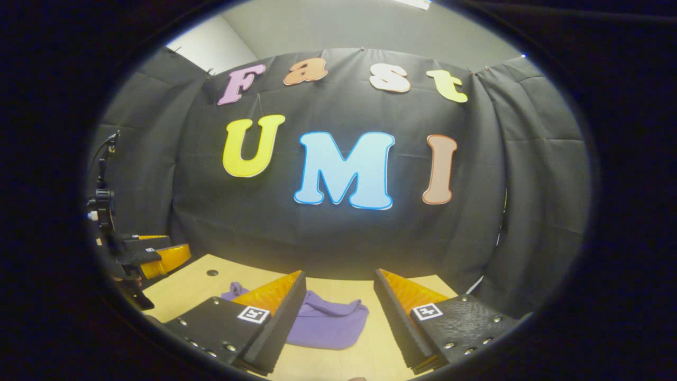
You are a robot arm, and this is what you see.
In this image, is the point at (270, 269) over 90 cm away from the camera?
No.
